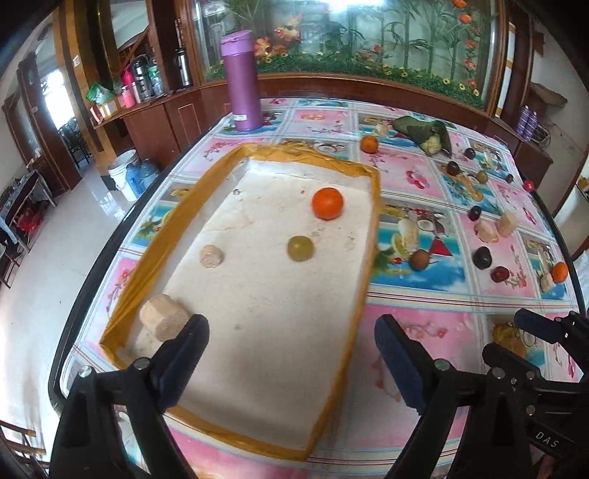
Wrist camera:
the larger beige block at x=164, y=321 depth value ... 16 centimetres.
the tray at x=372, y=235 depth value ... 19 centimetres.
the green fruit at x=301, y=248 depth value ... 21 centimetres.
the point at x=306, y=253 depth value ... 21 centimetres.
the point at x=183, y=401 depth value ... 14 centimetres.
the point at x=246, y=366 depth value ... 16 centimetres.
